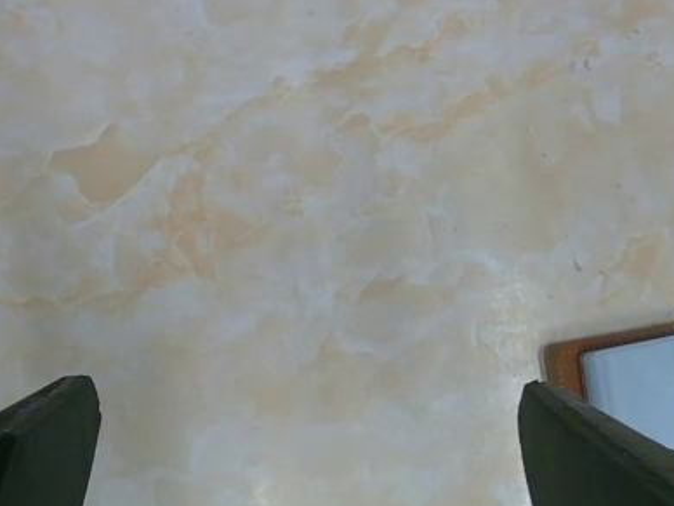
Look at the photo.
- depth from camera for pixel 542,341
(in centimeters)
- approximately 32.3 cm
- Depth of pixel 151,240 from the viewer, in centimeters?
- approximately 30.4 cm
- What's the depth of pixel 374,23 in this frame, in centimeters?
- approximately 32.6 cm
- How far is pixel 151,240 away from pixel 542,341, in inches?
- approximately 6.7 in
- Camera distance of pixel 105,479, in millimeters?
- approximately 291 mm
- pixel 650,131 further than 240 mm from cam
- yes
